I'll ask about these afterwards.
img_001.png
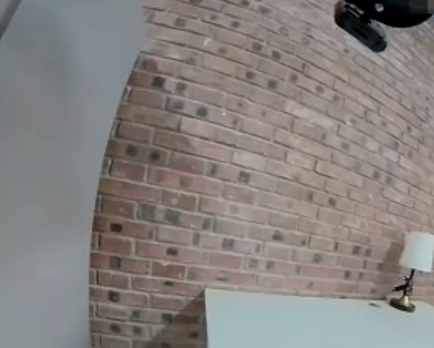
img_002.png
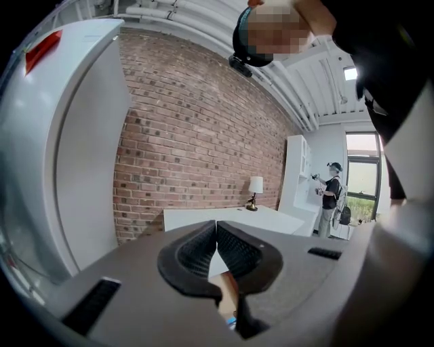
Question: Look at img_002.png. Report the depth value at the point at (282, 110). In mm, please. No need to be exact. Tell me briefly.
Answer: It's about 1595 mm away.

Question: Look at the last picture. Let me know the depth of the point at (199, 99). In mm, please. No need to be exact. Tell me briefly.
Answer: Somewhere near 811 mm.

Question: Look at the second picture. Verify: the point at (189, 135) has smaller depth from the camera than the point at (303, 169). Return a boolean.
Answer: True

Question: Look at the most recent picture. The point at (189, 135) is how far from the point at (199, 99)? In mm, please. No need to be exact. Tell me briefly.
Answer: About 374 mm, straight-line.

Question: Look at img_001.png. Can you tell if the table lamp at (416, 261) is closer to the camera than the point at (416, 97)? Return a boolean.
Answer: True

